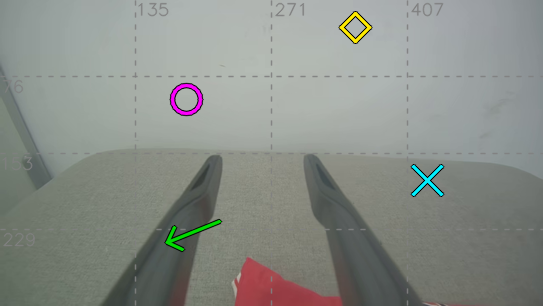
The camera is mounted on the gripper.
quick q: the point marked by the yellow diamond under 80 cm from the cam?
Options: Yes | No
Yes
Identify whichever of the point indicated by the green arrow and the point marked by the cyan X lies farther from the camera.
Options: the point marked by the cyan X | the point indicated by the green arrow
the point marked by the cyan X
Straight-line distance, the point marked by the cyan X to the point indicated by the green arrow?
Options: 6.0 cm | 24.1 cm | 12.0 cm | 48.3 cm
48.3 cm
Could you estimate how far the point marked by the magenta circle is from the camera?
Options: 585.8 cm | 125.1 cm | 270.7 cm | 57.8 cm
57.8 cm
